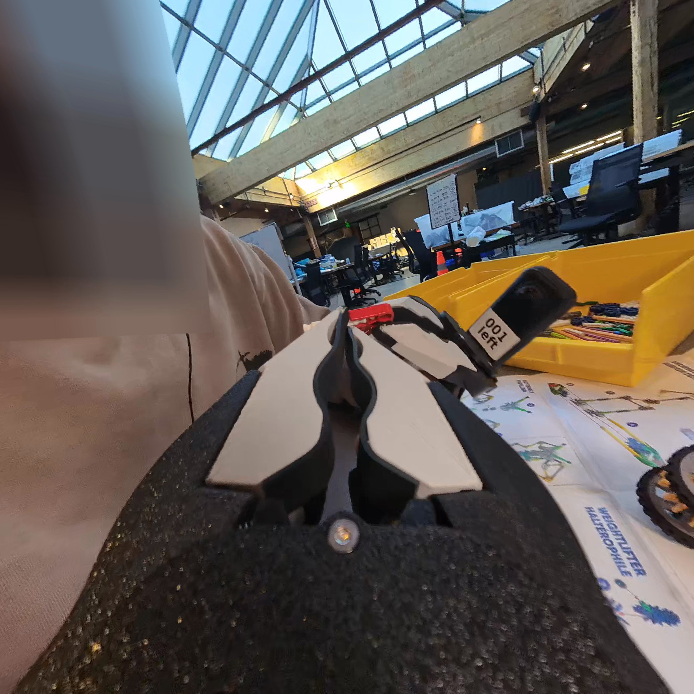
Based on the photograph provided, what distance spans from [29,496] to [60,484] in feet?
0.04

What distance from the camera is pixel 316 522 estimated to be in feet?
0.83

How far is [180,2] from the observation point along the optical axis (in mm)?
3834

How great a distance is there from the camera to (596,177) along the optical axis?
305.7 cm

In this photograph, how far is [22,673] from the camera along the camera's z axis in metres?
0.14

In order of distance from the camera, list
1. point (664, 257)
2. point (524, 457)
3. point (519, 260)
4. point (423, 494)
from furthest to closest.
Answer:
point (519, 260) > point (664, 257) > point (524, 457) > point (423, 494)

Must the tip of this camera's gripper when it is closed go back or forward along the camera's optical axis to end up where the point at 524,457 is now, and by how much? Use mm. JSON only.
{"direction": "forward", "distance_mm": 99}

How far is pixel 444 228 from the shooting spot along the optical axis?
2842mm

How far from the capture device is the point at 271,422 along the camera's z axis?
78 millimetres

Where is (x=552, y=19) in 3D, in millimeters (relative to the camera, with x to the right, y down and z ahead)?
(2686, -4275, 3799)

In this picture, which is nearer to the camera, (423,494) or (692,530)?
(423,494)

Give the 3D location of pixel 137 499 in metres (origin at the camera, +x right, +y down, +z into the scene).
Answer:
(-0.044, 0.032, 0.061)

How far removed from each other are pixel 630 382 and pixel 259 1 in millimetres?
7153

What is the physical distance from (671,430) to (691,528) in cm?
10.5

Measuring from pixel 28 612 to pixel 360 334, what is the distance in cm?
22.0

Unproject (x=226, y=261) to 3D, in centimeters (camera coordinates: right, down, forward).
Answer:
(-13.6, -9.7, 32.9)

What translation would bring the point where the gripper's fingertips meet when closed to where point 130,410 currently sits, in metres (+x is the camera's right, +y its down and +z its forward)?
(-0.157, 0.061, 0.058)

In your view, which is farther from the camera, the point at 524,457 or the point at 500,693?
the point at 524,457

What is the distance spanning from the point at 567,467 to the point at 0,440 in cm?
37.0

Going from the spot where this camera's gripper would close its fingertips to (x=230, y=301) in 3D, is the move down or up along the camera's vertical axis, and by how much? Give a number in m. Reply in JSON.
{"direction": "up", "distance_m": 0.037}

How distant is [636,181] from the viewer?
102.57 inches

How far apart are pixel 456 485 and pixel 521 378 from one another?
0.36 metres

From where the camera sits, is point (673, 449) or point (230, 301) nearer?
point (673, 449)

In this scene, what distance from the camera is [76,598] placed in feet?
0.54

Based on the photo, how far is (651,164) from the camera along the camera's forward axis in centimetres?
266.4

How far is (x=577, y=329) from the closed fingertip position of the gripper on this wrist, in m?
0.43

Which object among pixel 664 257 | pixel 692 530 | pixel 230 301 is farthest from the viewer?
pixel 664 257
